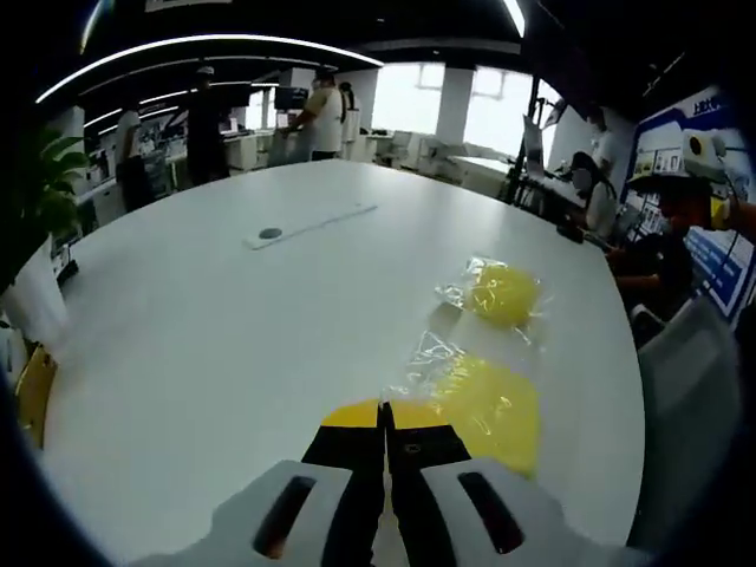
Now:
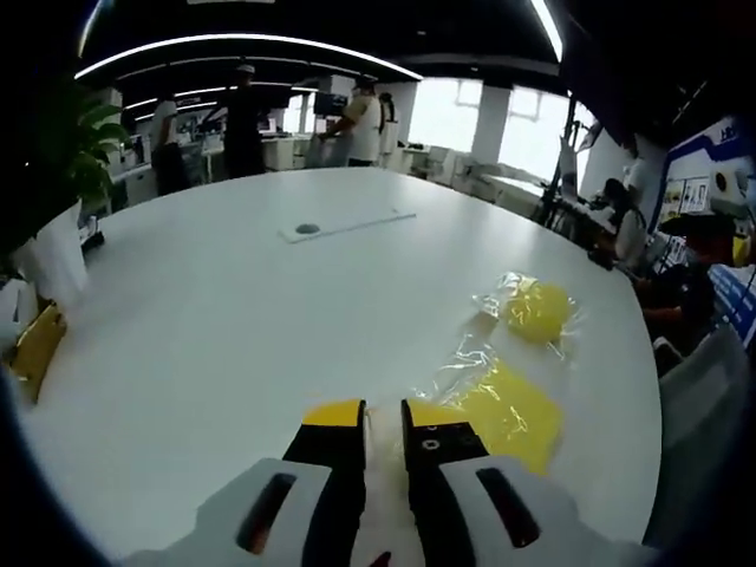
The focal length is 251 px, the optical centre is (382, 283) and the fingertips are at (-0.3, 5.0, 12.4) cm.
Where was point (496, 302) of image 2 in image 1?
[459, 292]
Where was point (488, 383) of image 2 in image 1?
[460, 374]
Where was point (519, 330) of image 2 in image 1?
[485, 316]
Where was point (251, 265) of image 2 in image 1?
[220, 276]
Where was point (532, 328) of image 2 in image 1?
[498, 314]
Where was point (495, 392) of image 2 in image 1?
[468, 383]
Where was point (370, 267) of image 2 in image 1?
[335, 265]
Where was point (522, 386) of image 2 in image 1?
[494, 375]
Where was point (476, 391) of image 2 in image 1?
[450, 383]
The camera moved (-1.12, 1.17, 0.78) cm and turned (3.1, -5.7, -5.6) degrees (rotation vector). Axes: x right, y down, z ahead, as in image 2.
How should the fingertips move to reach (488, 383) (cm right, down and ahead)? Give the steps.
Same point in image 1: (460, 374)
Lens distortion: too large to triangulate
Estimated depth ≈ 14.1 cm
Right of the camera ≈ 6.8 cm
Down from the camera ≈ 6.4 cm
Offset = (right, down, depth) − fingertips = (6.8, 6.4, 14.1) − (-0.3, 5.0, 12.4) = (7.1, 1.4, 1.7) cm
Between the fingers? no
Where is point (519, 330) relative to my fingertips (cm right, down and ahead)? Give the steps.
Same point in image 1: (485, 316)
Lens distortion: too large to triangulate
Estimated depth ≈ 24.2 cm
Right of the camera ≈ 14.9 cm
Down from the camera ≈ 5.1 cm
Offset = (right, down, depth) − fingertips = (14.9, 5.1, 24.2) − (-0.3, 5.0, 12.4) = (15.2, 0.1, 11.8) cm
Between the fingers? no
